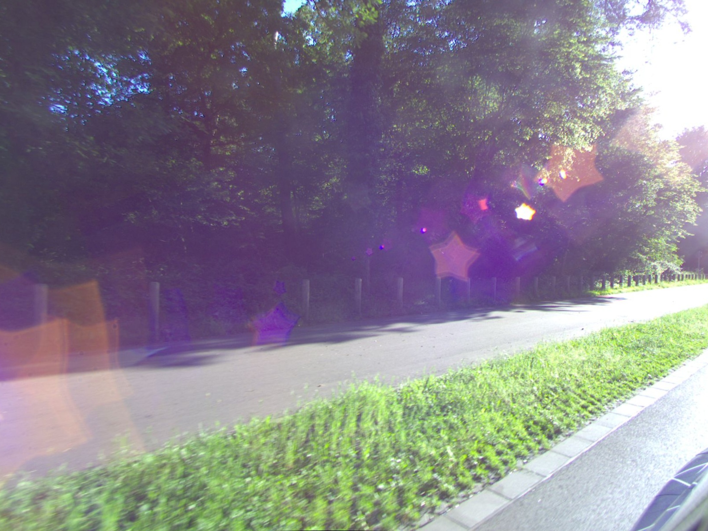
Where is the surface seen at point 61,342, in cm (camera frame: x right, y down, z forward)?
(-436, 110, 635)

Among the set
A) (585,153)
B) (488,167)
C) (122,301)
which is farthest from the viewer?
(585,153)

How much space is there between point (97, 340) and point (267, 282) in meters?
4.28

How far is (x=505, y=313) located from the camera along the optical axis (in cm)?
1237

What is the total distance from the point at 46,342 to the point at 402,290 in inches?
320

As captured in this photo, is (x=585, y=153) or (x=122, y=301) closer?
(x=122, y=301)

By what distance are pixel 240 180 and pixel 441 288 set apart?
8452 millimetres

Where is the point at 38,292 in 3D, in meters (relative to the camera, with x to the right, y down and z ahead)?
(-4.62, 0.38, 6.21)

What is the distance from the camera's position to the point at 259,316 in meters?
8.93

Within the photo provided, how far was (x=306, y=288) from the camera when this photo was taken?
11.0 meters

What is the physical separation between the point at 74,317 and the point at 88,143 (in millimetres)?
3545

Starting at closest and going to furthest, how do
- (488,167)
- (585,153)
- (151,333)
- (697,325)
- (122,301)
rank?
(151,333), (122,301), (697,325), (488,167), (585,153)

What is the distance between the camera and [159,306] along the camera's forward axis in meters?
7.44

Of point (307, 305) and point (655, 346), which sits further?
point (307, 305)

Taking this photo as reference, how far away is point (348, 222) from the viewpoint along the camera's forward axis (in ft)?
40.9

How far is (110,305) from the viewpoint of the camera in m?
7.77

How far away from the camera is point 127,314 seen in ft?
25.8

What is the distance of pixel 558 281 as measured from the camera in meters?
21.3

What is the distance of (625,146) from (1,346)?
25.3 meters

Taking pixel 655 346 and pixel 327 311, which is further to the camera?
pixel 327 311

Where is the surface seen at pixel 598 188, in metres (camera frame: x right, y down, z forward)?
(11.20, -3.41, 20.70)

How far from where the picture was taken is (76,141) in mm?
8377

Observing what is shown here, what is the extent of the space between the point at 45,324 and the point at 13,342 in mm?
448
